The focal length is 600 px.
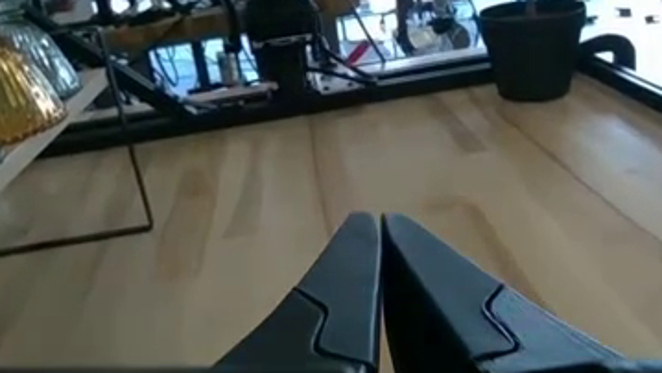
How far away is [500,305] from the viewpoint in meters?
0.072

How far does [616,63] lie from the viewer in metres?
0.725

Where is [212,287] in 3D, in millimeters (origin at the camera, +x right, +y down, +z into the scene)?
(-84, 71, 436)

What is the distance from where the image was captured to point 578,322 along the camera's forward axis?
1.148ft

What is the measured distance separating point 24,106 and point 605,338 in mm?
346

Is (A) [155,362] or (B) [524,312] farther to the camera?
(A) [155,362]

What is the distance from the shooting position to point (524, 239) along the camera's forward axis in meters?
0.434

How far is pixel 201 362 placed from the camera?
14.42 inches

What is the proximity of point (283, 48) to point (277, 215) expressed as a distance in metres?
0.292

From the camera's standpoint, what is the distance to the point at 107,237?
1.748ft

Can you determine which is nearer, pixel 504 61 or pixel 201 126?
pixel 504 61

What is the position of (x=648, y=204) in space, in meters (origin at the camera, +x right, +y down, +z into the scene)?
(0.238, 0.013, 0.451)

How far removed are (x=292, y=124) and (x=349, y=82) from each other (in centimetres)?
9.7

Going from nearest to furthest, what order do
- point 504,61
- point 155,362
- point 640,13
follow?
point 155,362 < point 504,61 < point 640,13

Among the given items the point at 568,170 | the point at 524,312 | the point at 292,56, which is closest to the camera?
the point at 524,312

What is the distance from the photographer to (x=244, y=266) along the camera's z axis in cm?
45.6

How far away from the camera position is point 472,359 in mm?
63

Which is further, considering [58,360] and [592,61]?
[592,61]

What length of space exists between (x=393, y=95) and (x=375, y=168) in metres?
0.210

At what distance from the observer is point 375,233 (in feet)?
0.313

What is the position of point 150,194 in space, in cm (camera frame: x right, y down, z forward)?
(-18.0, 0.8, 60.1)

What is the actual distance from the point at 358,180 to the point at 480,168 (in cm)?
11.1

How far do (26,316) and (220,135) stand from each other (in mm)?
346
